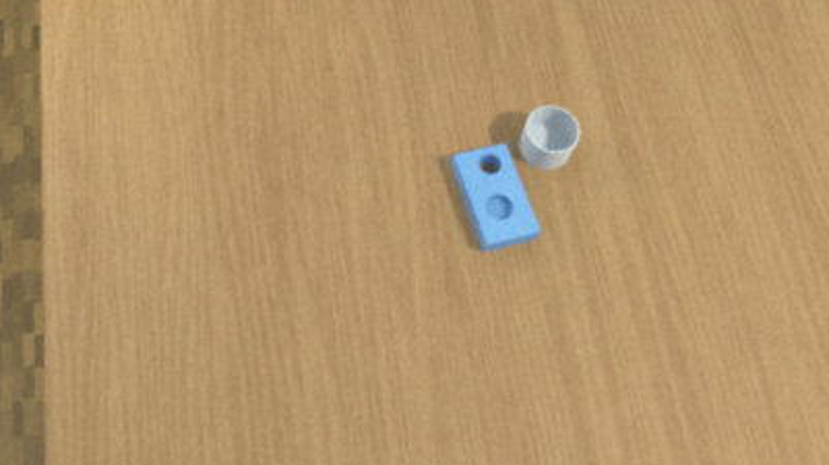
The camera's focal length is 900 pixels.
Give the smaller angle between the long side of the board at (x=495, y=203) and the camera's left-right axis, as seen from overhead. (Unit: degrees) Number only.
72
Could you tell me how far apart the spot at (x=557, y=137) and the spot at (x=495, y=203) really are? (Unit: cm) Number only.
8.2
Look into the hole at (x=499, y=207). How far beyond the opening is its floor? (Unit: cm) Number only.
0.7
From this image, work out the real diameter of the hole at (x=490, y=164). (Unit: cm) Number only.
1.8
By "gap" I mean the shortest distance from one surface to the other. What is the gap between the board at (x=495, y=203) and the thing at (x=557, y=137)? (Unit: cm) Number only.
1.4
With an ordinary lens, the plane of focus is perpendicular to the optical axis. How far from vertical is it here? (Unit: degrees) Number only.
64
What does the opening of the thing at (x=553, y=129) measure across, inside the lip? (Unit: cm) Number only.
4.0
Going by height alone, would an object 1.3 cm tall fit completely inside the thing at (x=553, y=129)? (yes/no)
Yes.
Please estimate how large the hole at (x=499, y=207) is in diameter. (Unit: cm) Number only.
2.2
